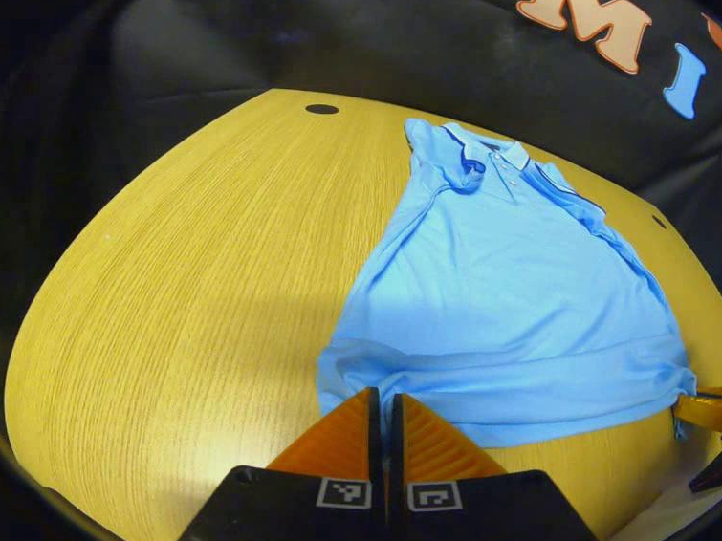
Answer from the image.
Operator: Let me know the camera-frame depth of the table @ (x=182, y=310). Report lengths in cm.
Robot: 16.2
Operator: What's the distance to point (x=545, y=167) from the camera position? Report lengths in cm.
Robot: 41.3
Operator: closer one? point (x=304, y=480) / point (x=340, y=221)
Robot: point (x=304, y=480)
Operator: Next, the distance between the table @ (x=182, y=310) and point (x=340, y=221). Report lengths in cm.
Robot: 14.1
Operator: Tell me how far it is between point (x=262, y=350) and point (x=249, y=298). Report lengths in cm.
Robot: 3.9
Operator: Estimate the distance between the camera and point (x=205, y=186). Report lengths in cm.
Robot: 24.9
